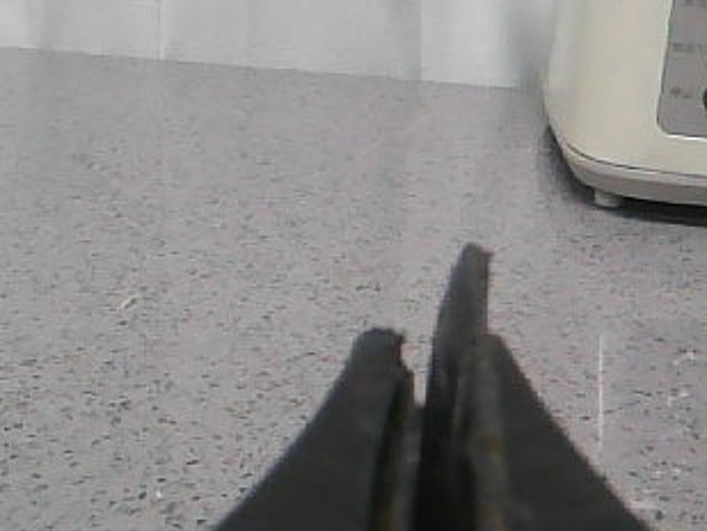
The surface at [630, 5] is 9.9 cm above the counter.
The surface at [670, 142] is 4.0 cm above the counter.
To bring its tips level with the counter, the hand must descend 10.8 cm.
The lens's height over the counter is 17.4 cm.
